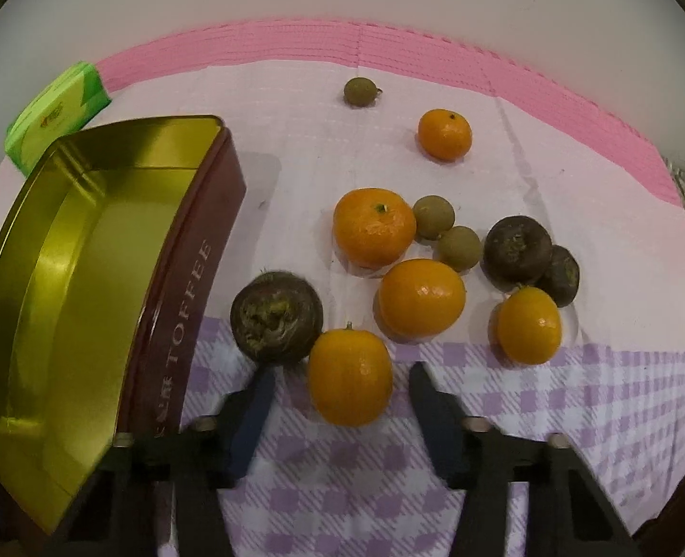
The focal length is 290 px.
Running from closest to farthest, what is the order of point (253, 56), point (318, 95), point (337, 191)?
point (337, 191), point (318, 95), point (253, 56)

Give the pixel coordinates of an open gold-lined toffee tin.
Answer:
(72, 272)

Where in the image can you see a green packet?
(55,110)

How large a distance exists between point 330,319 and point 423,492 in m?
0.100

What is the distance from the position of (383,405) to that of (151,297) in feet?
0.322

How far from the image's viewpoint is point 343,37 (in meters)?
0.257

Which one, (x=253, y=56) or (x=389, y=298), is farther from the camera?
(x=253, y=56)

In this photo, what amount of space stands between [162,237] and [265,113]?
12.1 centimetres

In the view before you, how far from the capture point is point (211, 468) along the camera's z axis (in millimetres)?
60

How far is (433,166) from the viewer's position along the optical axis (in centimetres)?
18.5

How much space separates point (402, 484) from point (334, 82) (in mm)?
290

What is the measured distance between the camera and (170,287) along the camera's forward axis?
104mm

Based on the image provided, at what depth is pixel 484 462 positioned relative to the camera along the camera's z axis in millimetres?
59

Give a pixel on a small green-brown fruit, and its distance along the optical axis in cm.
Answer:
(359, 92), 19.2 cm

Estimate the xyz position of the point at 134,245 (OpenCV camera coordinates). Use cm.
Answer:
(-12.8, -2.2, 14.8)

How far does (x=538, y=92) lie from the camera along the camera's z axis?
260 millimetres

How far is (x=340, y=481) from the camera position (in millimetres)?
112

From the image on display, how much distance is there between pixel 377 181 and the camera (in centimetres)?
17.5

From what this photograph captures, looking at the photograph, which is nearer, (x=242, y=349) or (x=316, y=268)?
(x=242, y=349)

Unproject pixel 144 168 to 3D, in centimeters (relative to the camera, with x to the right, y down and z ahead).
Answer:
(-14.4, -8.2, 16.8)

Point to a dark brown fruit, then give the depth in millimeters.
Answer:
(276,318), 116 millimeters
